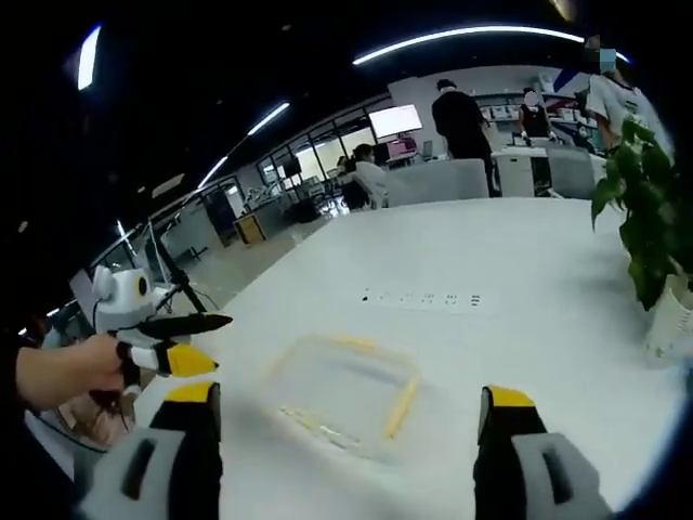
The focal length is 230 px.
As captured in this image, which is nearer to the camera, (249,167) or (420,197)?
(420,197)

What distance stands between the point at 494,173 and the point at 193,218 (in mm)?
6365

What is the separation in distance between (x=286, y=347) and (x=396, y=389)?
0.763ft

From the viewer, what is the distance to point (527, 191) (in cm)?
168.6

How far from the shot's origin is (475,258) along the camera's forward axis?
0.433 metres

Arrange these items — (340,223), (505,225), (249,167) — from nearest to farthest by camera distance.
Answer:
1. (505,225)
2. (340,223)
3. (249,167)

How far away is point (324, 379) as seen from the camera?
0.317 meters

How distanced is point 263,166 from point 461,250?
6.349m

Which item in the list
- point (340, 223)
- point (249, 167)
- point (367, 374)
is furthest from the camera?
point (249, 167)

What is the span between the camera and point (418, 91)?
3208 millimetres

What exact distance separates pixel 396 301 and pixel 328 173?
5.230 meters

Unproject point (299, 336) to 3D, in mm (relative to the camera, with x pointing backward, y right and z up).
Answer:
(-426, -94, -115)

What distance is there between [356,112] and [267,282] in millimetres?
5190

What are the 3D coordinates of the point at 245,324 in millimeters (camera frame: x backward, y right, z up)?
(-536, -263, -121)

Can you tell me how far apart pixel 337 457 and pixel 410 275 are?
0.370 meters

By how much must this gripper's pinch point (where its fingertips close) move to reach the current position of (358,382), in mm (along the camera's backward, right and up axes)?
(-166, 4, -92)

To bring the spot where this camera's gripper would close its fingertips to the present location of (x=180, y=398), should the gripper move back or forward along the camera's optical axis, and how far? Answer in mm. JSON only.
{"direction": "back", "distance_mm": 58}

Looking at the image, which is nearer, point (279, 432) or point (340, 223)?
point (279, 432)

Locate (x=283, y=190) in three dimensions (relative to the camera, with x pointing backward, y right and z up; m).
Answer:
(-4.977, -1.531, 2.067)

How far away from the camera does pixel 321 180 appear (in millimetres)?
5238

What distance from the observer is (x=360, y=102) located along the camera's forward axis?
4.046 metres

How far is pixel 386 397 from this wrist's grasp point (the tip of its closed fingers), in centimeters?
16.8

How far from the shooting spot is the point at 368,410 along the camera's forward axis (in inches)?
9.89

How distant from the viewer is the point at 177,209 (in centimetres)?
449.3

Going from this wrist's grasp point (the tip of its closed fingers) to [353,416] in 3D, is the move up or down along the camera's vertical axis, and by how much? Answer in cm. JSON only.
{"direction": "down", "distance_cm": 12.1}

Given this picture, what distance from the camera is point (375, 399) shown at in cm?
26.2

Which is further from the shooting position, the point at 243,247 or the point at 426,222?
the point at 243,247
